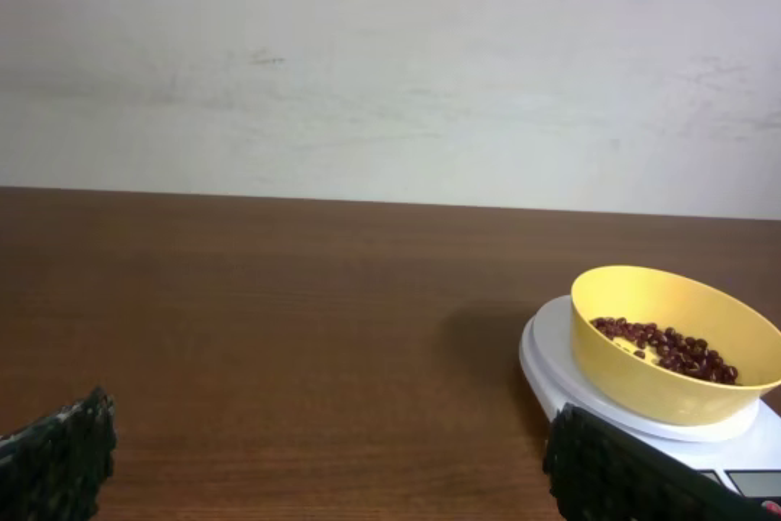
Which way is the small round pale yellow bowl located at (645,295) from the fingertips, left or right, and how far? Tell me briefly.

Looks like 22.5 cm right.

How far past the fingertips, in the pointing direction, is the small round pale yellow bowl? Tell me briefly.

Around 22.6 cm to go.

How far away from the fingertips is the scale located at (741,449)? Tell me briefly.

Around 31.8 cm to the scale.

